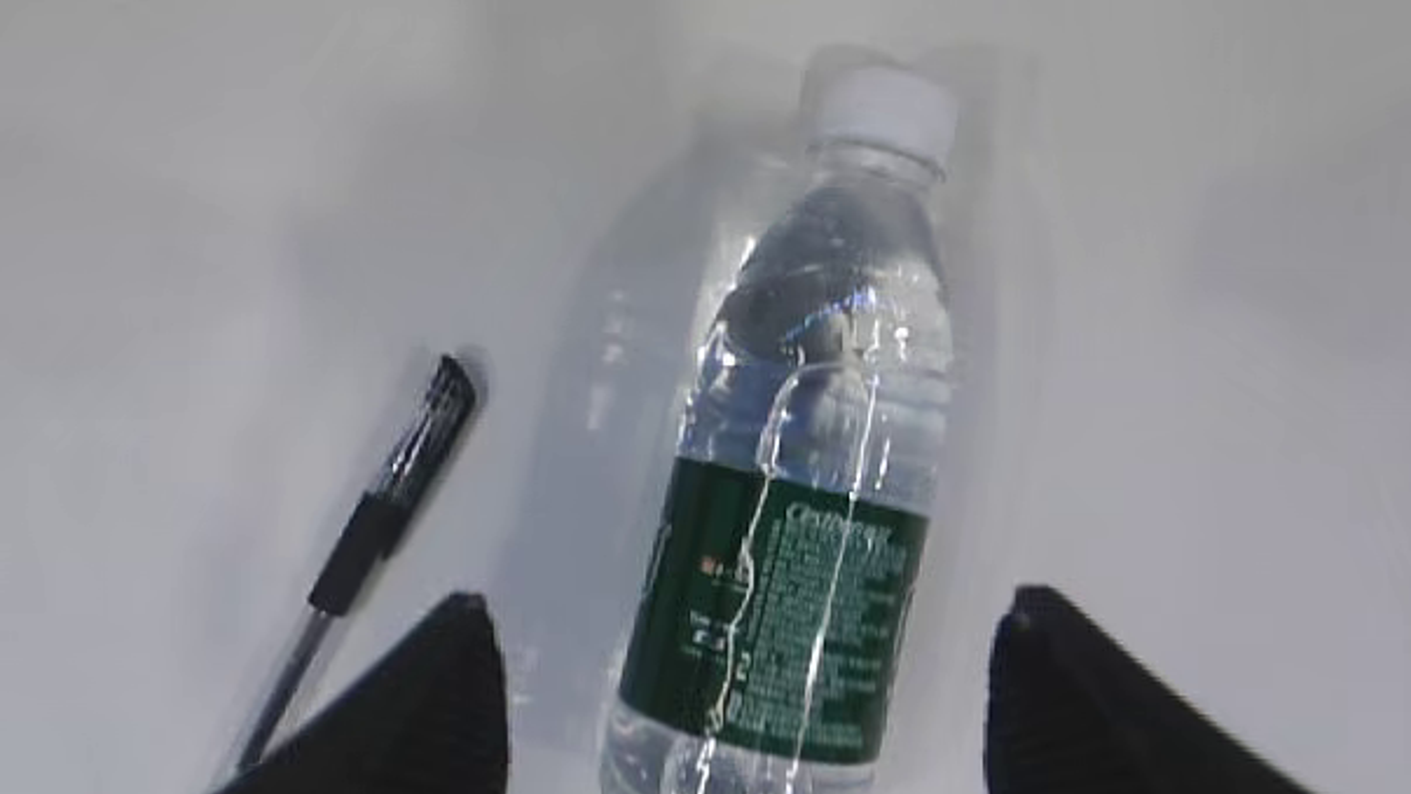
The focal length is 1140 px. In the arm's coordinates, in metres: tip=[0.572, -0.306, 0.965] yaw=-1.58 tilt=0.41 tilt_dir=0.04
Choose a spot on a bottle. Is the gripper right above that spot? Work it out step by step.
Bottle: at (808, 544)
Spot straight below the gripper: (742, 493)
Error right in the image ≈ 0.013 m
Error up in the image ≈ -0.010 m
Image right, in the arm's axes = (cos(yaw), sin(yaw)) = (cos(-1.58), sin(-1.58)) = (-0.009, -1.000)
Image up, in the arm's axes = (-sin(yaw), cos(yaw)) = (1.000, -0.009)
Move = error right · image right + error up · image up = 0.013 · (-0.009, -1.000) + (-0.010) · (1.000, -0.009) = (-0.010, -0.013) m
Goal = tip + move = (0.572, -0.306) + (-0.010, -0.013) = (0.562, -0.319) m
Distance to move = √((-0.010)² + (-0.013)²) = 0.016 m
Lined up (within 0.02 m)? 0.016 < 0.02, so yes
